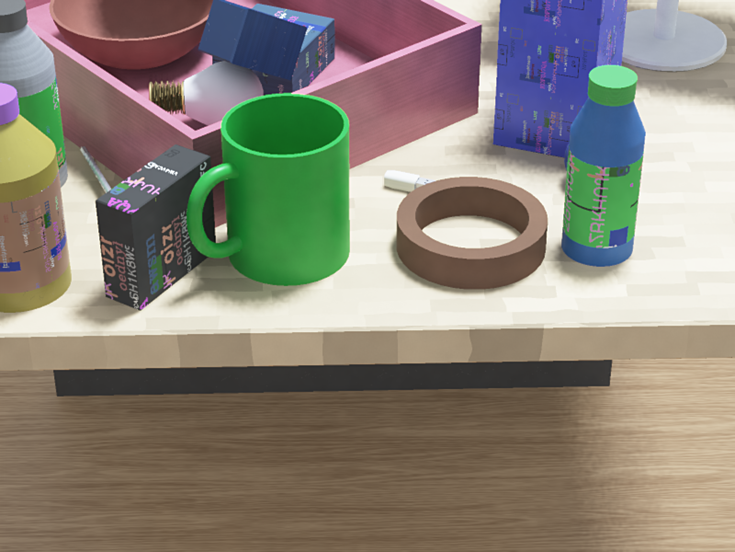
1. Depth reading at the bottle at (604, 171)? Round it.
105cm.
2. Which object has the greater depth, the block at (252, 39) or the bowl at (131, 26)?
The bowl.
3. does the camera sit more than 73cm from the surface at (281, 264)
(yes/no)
Yes.
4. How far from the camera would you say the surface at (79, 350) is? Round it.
104cm.
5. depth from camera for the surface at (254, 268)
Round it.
108cm.
